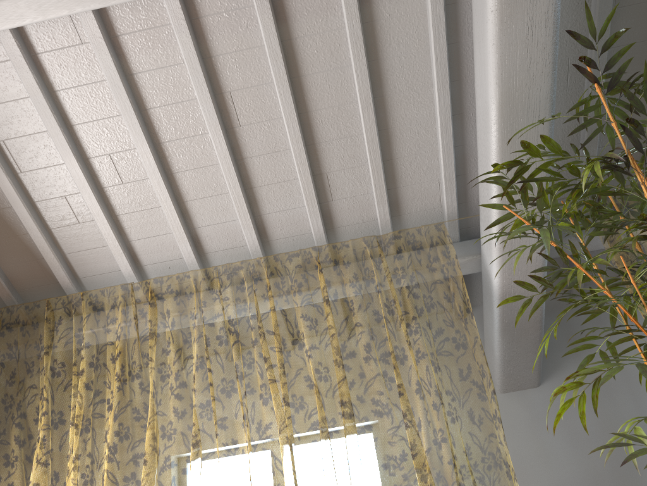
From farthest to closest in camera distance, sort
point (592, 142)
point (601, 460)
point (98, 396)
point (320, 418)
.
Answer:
point (320, 418) > point (98, 396) > point (601, 460) > point (592, 142)

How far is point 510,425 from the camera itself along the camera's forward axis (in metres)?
3.74

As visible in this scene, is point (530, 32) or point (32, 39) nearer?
point (530, 32)

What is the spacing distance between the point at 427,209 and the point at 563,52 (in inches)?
46.6

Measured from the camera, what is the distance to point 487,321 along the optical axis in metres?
3.68

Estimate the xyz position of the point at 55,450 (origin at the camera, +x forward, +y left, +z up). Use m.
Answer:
(11.94, 5.72, -4.42)

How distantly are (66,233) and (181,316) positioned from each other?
27.5 feet

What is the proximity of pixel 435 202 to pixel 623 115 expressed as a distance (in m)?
1.42

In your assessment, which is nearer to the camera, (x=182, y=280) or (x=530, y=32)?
(x=530, y=32)

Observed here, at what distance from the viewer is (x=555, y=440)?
12.0 ft

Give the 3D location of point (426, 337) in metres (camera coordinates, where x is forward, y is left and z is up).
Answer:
(10.19, -1.88, -1.72)

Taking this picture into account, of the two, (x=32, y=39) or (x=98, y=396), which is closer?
(x=32, y=39)

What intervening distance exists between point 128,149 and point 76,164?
30cm

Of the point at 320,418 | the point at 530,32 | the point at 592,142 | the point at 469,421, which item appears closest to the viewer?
the point at 530,32

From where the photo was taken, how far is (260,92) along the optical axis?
3.09 metres

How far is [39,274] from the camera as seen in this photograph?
3.72 m

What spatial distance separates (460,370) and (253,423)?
430cm

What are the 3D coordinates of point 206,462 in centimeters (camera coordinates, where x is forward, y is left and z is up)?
(1128, 236, -441)

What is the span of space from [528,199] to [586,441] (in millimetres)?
2049

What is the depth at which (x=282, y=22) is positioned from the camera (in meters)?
2.89

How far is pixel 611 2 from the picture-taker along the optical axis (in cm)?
287

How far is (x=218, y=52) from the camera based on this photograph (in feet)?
9.69

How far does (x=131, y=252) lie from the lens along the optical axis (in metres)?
3.67
